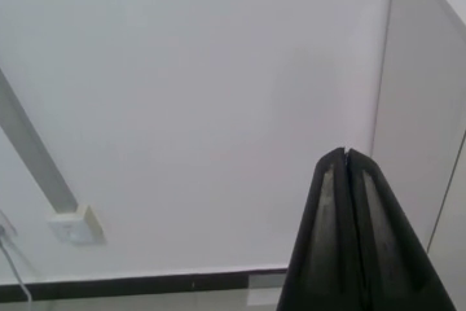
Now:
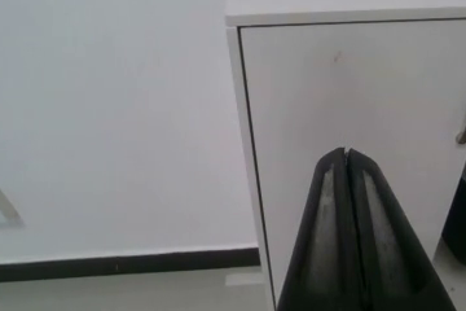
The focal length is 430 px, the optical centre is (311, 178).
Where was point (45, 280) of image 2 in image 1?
[121, 297]
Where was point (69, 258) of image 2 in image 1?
[148, 275]
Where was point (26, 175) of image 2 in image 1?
[119, 193]
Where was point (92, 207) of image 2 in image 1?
[181, 225]
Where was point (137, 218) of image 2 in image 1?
[225, 235]
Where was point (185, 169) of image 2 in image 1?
[284, 186]
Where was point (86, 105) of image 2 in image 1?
[194, 122]
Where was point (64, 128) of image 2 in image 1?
[167, 145]
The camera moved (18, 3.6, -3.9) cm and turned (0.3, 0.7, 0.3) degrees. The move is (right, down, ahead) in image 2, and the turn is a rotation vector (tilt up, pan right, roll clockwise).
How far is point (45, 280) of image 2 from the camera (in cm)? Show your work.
Same point in image 1: (121, 297)
Lens distortion: small
With the camera's turn undone = (121, 297) rotated by (-0.3, -0.7, -0.3) degrees = (115, 301)
Shift in x = 115 - 45 = 70 px
Pixels from centre = 115 - 311 = -196 px
Depth = (focal length × move right - pixels from centre × move ahead) / shift = (430 × 18 - (-196) × (-3.9)) / 70 = (7740 - 764.4) / 70 = 6975.6 / 70 = 99.7 cm
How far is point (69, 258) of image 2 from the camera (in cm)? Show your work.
Same point in image 1: (148, 275)
Lens distortion: small
With the camera's turn undone = (148, 275) rotated by (-0.3, -0.7, -0.3) degrees = (142, 279)
Shift in x = 142 - 69 = 73 px
Pixels from centre = 142 - 311 = -169 px
Depth = (focal length × move right - pixels from centre × move ahead) / shift = (430 × 18 - (-169) × (-3.9)) / 73 = (7740 - 659.1) / 73 = 7080.9 / 73 = 97.0 cm
